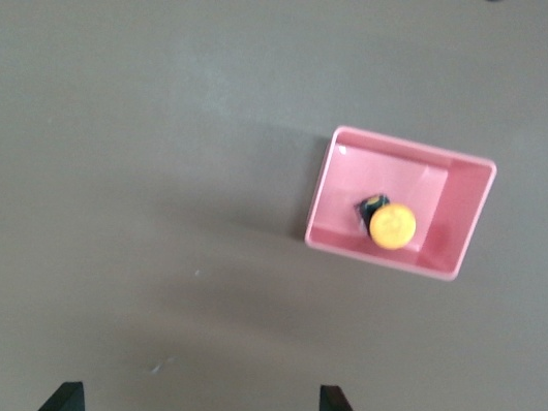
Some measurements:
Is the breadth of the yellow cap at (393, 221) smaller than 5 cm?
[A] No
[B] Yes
[B] Yes
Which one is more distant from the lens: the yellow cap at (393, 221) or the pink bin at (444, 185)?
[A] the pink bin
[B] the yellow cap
[A] the pink bin
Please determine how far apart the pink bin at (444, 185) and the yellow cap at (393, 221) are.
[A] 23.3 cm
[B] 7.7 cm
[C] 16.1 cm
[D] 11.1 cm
[D] 11.1 cm
